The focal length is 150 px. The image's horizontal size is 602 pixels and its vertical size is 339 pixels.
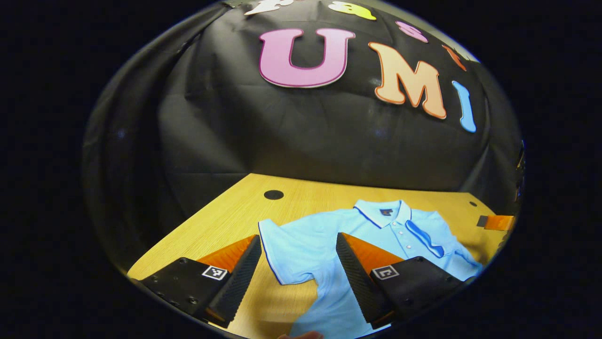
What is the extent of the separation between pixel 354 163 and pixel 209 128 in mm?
515

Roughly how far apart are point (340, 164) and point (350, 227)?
25.0 cm

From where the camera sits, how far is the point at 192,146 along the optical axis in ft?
1.458

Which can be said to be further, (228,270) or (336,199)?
(336,199)

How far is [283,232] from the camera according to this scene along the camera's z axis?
0.243 metres

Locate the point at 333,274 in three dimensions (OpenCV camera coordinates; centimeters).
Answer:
(4.5, 15.9, 15.9)

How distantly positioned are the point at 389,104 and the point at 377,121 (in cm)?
7.9

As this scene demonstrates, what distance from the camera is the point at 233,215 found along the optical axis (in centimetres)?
27.1

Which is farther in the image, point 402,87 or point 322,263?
point 402,87

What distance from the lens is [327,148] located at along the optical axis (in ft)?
1.475

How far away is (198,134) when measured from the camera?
44.0 centimetres

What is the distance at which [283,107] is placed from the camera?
1.359ft

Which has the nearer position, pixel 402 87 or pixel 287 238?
pixel 287 238

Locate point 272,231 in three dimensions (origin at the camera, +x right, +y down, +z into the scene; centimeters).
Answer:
(-4.9, 11.5, 23.9)

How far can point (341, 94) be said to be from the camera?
1.232 feet

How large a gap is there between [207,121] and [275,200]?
0.402 metres

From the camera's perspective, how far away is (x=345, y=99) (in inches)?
14.98

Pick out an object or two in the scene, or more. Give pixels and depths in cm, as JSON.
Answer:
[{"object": "table", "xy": [225, 221], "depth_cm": 24.8}, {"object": "blue shirt", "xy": [376, 235], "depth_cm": 24.0}]
